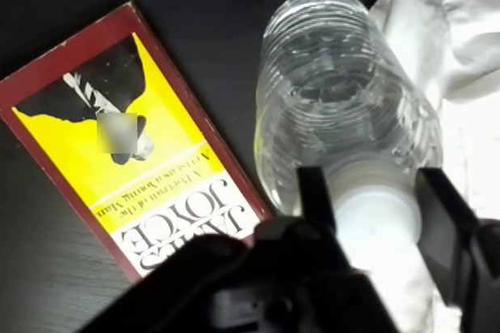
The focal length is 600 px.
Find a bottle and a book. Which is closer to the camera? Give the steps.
Bottle: at (347, 123), depth ≈ 18.8 cm
Book: at (98, 108), depth ≈ 36.3 cm
Compare the depths: 18.8 < 36.3
Closer to the camera: bottle
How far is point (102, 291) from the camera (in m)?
0.424
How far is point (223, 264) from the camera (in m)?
0.111
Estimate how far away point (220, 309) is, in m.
0.112
